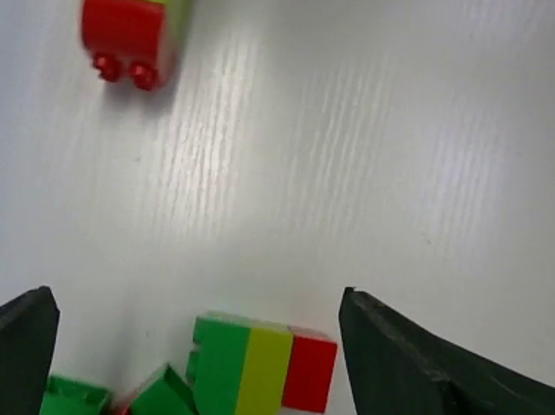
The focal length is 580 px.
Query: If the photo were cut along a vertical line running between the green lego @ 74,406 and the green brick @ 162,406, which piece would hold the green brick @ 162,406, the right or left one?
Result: right
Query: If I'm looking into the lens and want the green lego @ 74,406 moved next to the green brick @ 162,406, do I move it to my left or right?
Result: left
